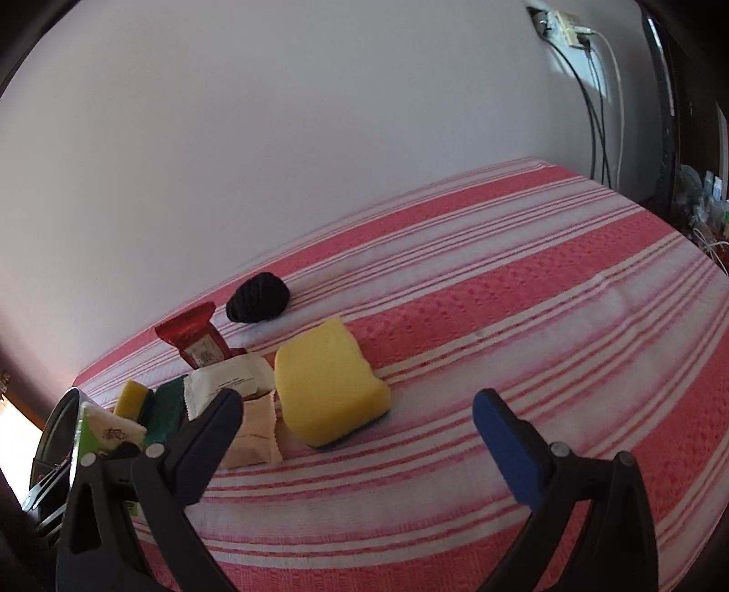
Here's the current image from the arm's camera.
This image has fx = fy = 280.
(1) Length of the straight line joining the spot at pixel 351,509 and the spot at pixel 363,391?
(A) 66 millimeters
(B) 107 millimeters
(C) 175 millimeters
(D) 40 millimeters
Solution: (A) 66 millimeters
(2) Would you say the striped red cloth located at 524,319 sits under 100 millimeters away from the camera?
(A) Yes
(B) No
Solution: (B) No
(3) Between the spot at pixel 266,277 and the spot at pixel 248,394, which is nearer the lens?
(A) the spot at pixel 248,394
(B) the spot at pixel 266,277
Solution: (A) the spot at pixel 248,394
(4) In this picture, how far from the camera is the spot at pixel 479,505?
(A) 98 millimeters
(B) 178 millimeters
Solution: (A) 98 millimeters
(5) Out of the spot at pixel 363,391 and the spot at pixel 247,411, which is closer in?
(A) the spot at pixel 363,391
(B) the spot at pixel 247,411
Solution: (A) the spot at pixel 363,391
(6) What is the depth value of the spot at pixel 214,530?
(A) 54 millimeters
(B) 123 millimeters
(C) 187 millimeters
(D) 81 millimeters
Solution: (B) 123 millimeters
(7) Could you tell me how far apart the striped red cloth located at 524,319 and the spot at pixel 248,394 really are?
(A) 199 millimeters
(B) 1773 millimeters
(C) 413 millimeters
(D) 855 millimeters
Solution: (A) 199 millimeters
